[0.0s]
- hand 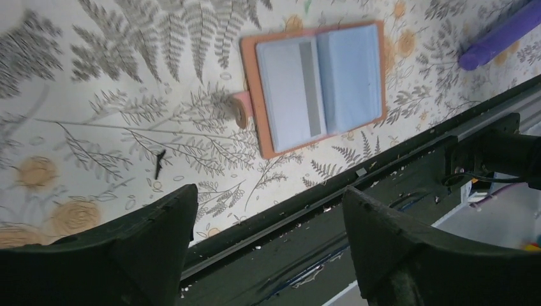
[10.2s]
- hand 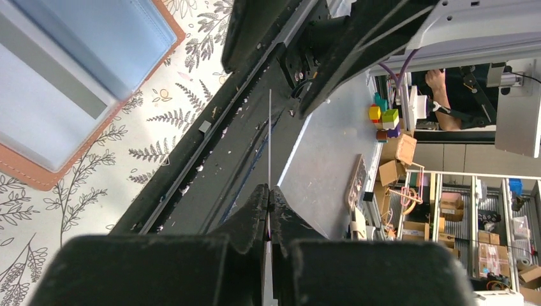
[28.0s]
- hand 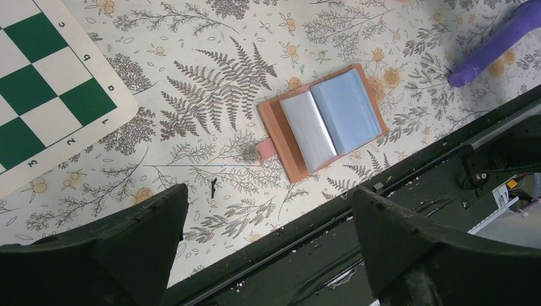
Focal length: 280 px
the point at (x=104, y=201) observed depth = 277 mm.
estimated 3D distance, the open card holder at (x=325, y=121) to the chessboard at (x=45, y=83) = 302 mm.
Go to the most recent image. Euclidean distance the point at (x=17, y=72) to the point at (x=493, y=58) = 609 mm.
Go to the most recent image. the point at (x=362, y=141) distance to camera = 361 mm.
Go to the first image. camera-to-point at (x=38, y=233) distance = 180 mm.
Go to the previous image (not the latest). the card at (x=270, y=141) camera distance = 353 mm.
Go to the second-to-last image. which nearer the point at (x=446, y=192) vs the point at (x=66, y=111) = The point at (x=66, y=111).
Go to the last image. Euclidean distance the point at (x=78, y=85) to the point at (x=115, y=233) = 260 mm.
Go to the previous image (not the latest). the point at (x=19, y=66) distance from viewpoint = 146 mm.
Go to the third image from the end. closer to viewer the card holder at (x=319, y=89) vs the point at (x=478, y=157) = The card holder at (x=319, y=89).
